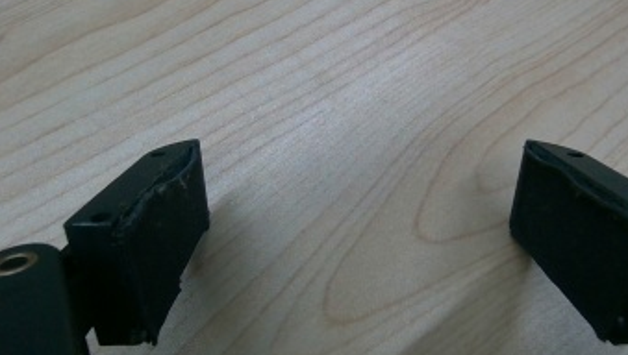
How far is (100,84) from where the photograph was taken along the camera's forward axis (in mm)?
122

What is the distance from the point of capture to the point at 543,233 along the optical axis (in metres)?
0.08

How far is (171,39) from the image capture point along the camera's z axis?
12.8cm

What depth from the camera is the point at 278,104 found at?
11.7 cm

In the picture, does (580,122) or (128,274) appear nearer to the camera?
(128,274)

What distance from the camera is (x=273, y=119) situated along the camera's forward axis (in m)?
0.12

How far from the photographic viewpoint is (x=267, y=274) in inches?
3.83

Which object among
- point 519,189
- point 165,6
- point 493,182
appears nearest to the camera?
point 519,189

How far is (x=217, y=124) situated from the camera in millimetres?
115

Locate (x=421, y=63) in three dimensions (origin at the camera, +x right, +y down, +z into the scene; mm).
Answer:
(33, -35, 122)

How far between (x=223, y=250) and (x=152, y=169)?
0.107 feet

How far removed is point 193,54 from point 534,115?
104 mm

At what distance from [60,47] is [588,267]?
0.500ft

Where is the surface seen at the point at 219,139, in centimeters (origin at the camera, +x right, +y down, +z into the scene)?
(-2.6, -1.1, 11.3)

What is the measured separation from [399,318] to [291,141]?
54 millimetres

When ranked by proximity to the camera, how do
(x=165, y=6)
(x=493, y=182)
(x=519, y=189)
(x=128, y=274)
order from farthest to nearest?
1. (x=165, y=6)
2. (x=493, y=182)
3. (x=519, y=189)
4. (x=128, y=274)

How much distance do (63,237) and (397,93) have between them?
0.10m

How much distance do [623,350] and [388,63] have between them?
0.310 feet

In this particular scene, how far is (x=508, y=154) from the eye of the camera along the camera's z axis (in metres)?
0.11

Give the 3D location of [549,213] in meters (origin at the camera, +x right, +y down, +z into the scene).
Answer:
(0.046, 0.007, 0.076)

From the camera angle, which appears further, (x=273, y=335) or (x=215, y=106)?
(x=215, y=106)

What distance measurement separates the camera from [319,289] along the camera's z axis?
0.313ft

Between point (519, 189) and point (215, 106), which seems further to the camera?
point (215, 106)
